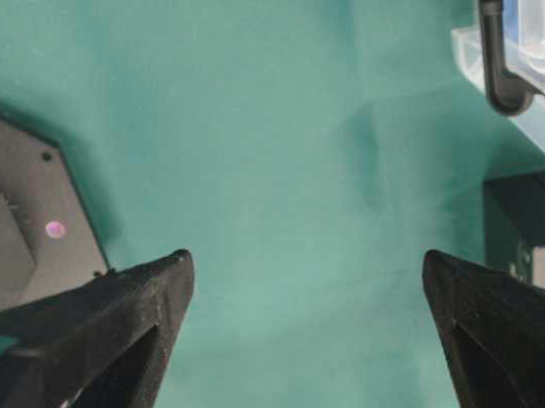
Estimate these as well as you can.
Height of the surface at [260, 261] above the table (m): 0.00
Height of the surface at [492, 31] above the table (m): 0.10
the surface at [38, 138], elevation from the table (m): 0.02
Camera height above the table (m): 0.37
